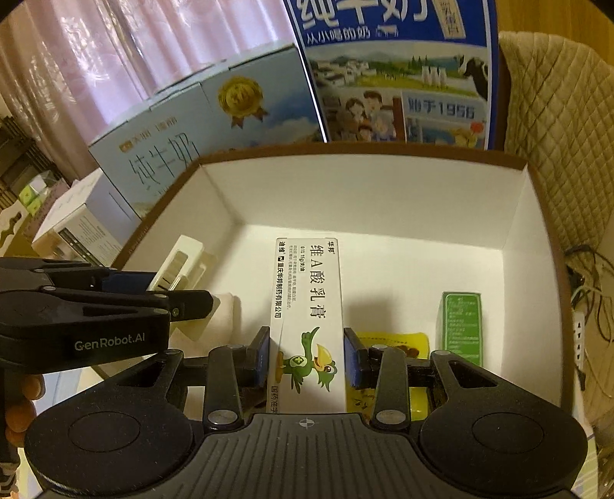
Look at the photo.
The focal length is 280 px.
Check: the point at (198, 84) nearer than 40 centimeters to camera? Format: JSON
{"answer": true}
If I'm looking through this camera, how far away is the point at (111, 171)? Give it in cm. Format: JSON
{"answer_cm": 29.1}
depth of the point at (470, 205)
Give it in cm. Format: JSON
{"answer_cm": 22.6}
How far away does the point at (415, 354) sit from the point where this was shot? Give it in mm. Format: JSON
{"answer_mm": 215}
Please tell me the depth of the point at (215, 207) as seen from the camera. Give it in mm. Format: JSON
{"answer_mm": 346}
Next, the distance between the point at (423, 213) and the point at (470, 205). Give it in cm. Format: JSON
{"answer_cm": 4.8}
